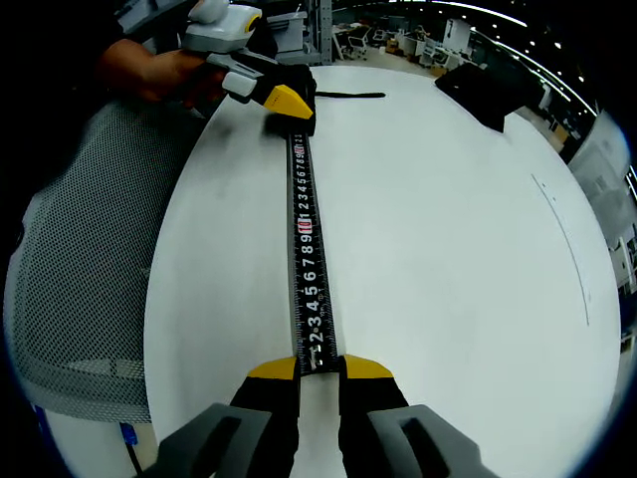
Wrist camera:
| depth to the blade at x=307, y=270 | 0.135 metres |
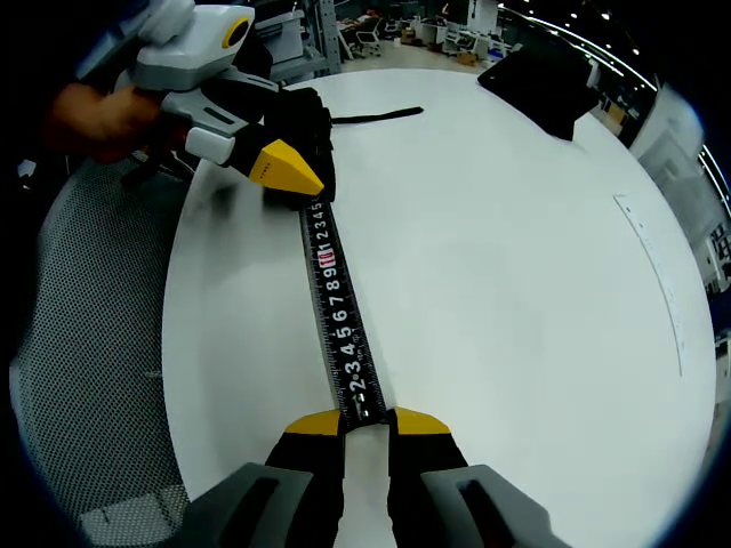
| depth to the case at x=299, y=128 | 0.151 metres |
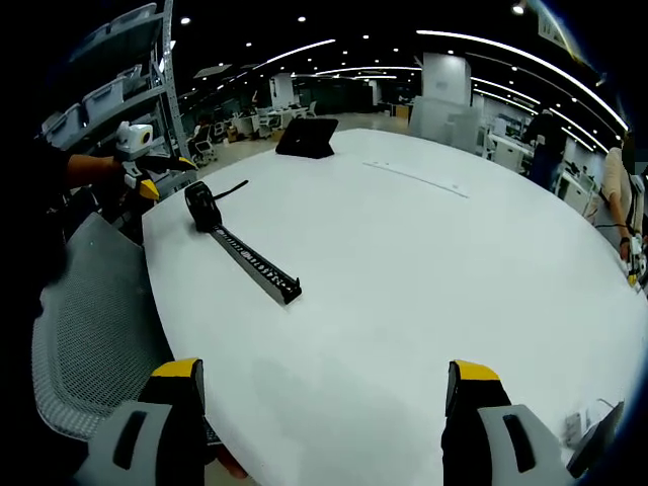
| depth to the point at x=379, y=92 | 4.551 metres |
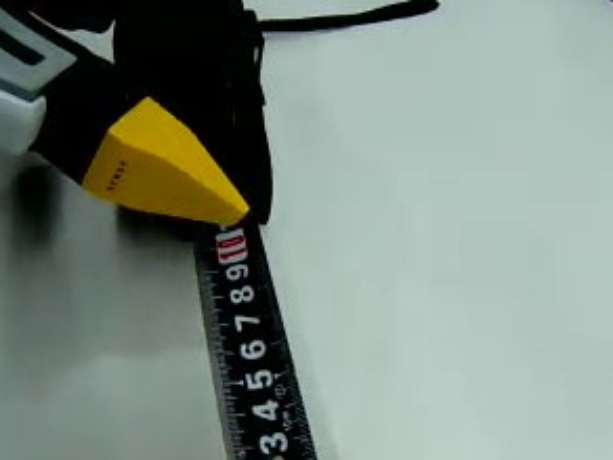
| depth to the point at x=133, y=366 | 0.146 metres |
